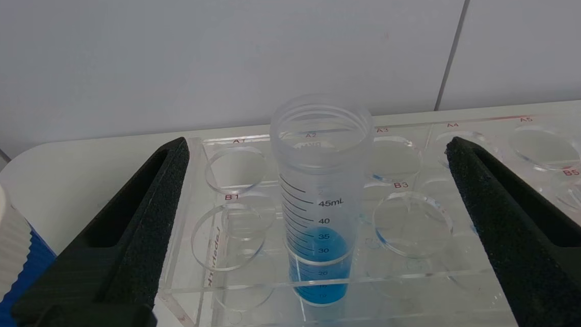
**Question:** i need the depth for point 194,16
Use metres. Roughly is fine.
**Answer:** 0.23 m.

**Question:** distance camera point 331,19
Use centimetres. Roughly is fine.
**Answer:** 23 cm.

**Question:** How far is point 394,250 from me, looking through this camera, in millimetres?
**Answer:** 193 mm.

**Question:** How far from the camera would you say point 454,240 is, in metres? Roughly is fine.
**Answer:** 0.20 m.

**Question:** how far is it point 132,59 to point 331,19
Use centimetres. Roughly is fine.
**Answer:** 15 cm.

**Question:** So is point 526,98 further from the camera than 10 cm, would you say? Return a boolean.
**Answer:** True

